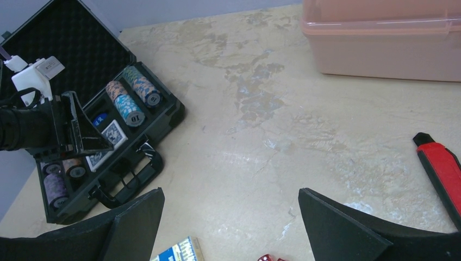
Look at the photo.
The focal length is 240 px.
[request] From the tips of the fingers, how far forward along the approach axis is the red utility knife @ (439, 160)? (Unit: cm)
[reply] Looks like 9.9 centimetres.
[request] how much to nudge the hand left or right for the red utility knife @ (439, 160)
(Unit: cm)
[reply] 25.0 centimetres right, roughly.
